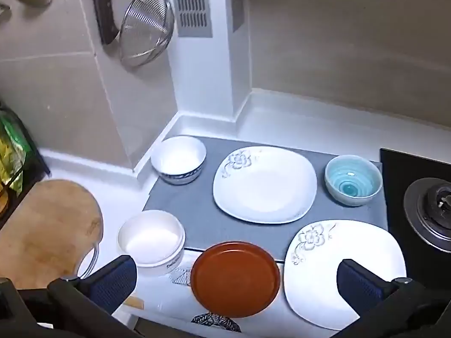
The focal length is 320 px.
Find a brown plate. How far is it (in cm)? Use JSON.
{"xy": [234, 277], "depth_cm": 53.0}
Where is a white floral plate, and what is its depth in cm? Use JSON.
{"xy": [314, 256], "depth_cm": 54.1}
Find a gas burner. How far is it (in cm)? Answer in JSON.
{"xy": [442, 214], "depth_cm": 55.5}
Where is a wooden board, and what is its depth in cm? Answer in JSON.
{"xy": [54, 227], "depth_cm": 62.5}
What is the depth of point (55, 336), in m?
0.060
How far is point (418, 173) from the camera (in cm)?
67.7
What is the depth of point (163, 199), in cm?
66.6
